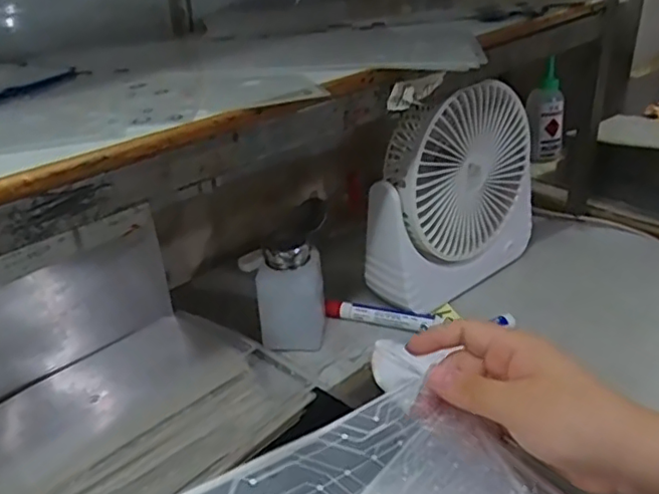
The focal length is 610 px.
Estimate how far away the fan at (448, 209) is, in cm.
58.2
